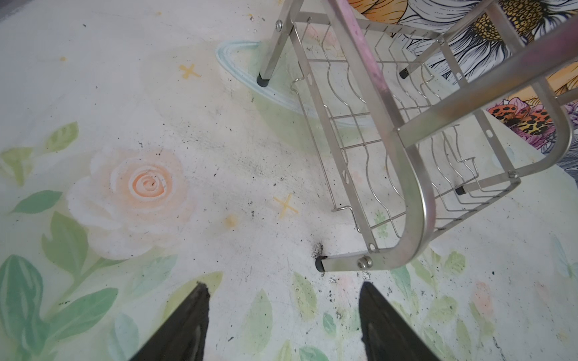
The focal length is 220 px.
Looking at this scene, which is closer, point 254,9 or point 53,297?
point 53,297

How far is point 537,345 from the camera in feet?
1.17

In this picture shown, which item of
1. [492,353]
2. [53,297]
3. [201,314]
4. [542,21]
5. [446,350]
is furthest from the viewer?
[542,21]

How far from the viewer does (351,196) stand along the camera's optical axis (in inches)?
7.73

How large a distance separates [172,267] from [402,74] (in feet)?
1.55

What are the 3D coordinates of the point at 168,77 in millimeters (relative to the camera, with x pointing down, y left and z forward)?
(-107, 134, 243)

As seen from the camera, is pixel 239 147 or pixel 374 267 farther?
pixel 239 147

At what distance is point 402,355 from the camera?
65 mm

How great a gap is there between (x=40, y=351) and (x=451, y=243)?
457 millimetres

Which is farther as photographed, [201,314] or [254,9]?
[254,9]

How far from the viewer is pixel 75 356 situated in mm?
158

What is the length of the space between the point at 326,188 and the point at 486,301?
295 mm

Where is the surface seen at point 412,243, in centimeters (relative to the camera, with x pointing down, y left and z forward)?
(3.5, -7.5, 13.9)

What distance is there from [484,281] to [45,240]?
524 millimetres

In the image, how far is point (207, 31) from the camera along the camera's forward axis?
0.28m

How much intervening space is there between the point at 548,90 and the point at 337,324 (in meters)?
0.37

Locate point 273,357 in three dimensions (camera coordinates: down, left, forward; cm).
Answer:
(14.7, 1.4, 20.6)

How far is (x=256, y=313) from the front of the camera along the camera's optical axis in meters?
0.21

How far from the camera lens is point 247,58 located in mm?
295

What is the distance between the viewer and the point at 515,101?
534mm

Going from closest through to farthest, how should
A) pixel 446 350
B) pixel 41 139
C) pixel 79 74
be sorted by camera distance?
pixel 41 139 → pixel 79 74 → pixel 446 350

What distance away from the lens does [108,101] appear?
0.694ft

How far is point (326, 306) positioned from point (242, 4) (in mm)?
391
